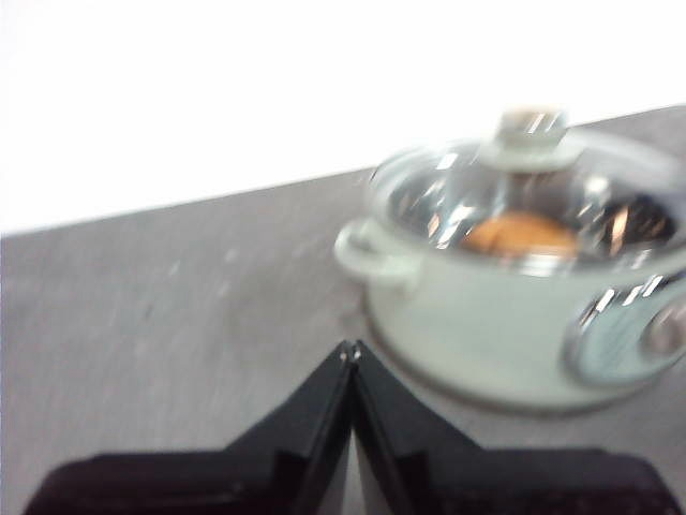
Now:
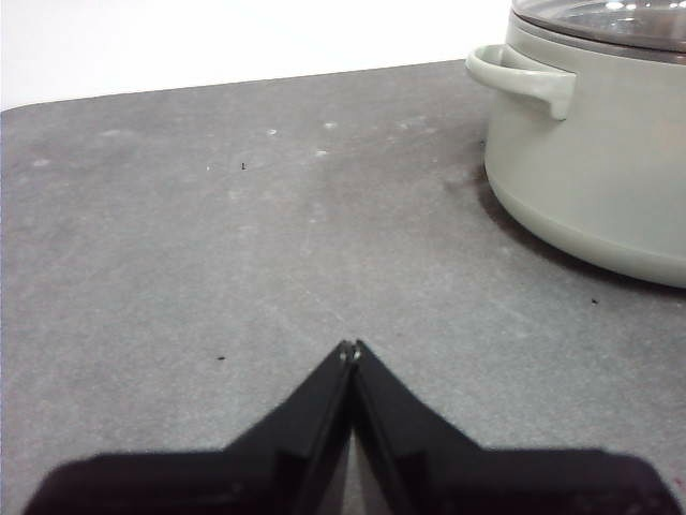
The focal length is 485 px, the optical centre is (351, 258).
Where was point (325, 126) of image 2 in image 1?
[225, 257]
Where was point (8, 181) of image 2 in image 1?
out of view
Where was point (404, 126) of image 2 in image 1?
[299, 251]
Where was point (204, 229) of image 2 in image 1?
[113, 395]
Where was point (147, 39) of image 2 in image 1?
[38, 181]
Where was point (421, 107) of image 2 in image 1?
[313, 229]
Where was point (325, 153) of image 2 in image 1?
[227, 290]
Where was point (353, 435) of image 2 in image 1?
on the gripper
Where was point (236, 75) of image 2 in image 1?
[133, 204]
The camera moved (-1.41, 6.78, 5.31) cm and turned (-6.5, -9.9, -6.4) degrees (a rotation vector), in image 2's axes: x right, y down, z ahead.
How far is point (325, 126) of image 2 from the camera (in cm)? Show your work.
Match in image 1: (225, 257)
Lens distortion: small
Corrected for the turn = (225, 257) rotated by (6.5, 9.9, 6.4) degrees = (315, 193)
Disparity in y = 193 - 126 = 67 px
Pixels from centre = 193 - 258 = -65 px
Depth = (focal length * move down - pixels from centre * move ahead) / disparity = (485 * 6.78 - (-65) * 5.31) / 67 = (3288.3 - (-345.15)) / 67 = 3633.45 / 67 = 54.2 cm
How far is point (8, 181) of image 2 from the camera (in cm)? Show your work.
Match in image 1: out of view, so can't triangulate
Estimated depth: about 45.8 cm
